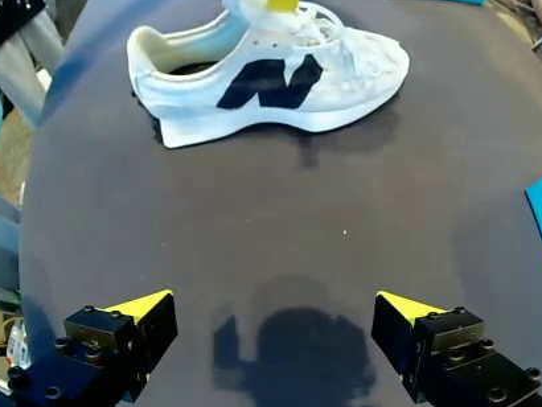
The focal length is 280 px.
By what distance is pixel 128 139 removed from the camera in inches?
11.65

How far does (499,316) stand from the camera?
19.4 centimetres

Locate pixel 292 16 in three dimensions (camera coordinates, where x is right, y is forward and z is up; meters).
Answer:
(0.017, 0.186, 0.149)

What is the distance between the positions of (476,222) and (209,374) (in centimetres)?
29.6

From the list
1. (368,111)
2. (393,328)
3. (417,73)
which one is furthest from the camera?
(417,73)

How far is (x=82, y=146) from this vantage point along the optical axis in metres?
0.301

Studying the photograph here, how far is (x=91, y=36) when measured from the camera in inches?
15.91

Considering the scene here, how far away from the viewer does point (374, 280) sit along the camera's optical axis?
0.733 feet

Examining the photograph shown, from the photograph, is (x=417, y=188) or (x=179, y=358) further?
(x=417, y=188)

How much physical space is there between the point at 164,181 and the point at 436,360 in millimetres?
272

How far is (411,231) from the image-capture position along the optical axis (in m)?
0.235

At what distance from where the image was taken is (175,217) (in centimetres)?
25.8

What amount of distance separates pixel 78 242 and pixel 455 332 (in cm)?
33.2

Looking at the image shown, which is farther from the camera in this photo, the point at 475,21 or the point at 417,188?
the point at 475,21

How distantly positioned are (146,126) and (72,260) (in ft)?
0.593

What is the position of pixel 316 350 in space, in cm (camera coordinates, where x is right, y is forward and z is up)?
(3.8, 20.8, -12.4)

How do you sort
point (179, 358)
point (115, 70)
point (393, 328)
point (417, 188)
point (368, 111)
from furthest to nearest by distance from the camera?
point (115, 70)
point (368, 111)
point (417, 188)
point (179, 358)
point (393, 328)

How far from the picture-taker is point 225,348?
0.214 metres

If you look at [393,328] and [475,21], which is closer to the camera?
[393,328]

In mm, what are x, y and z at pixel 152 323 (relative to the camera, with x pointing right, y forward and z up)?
(-44, 89, -44)

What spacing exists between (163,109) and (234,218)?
0.401 feet

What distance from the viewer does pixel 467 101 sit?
0.924 feet

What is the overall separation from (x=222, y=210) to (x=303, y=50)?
16.1 centimetres
